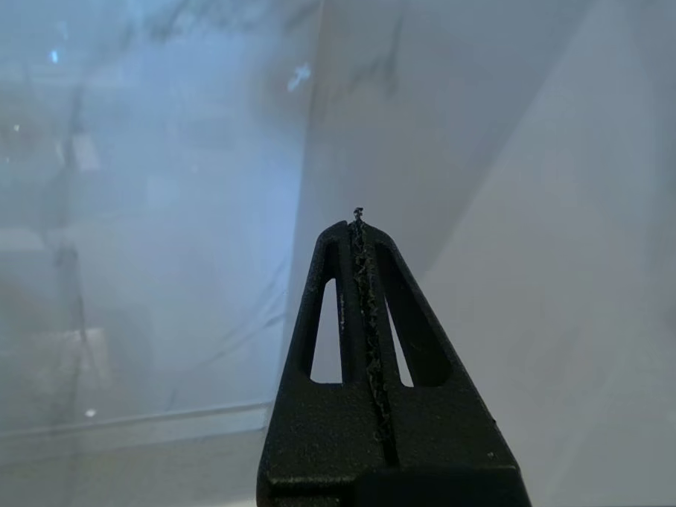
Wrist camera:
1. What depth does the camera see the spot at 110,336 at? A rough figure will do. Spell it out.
fifty-nine centimetres
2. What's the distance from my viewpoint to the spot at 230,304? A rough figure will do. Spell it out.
sixty-three centimetres
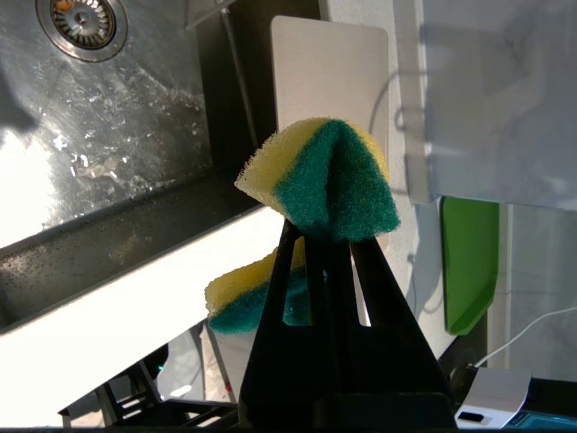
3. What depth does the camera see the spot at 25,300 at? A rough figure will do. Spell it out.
forty centimetres
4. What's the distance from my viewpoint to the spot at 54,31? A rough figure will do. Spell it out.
fifty-two centimetres
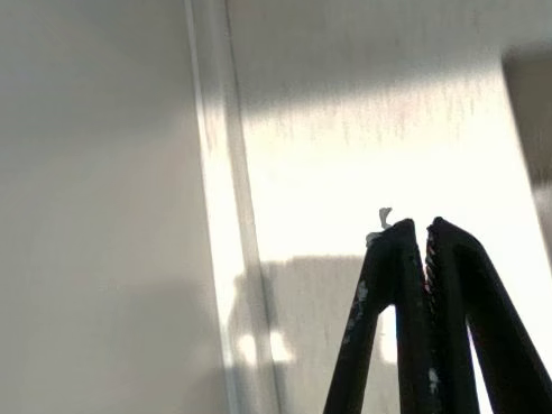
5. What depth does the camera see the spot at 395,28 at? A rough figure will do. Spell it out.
forty-four centimetres
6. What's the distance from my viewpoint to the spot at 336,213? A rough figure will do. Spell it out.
thirty-nine centimetres
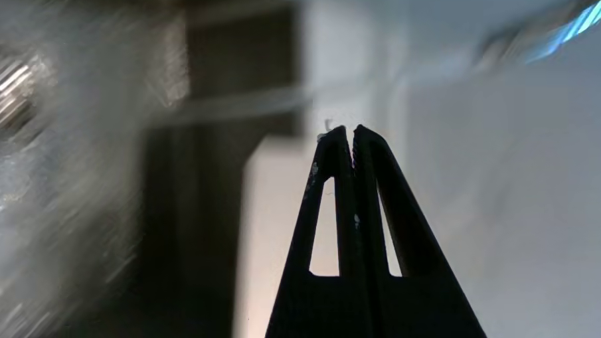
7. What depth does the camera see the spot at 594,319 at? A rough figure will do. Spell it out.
fifty-two centimetres
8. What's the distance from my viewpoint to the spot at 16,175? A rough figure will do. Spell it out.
forty-six centimetres
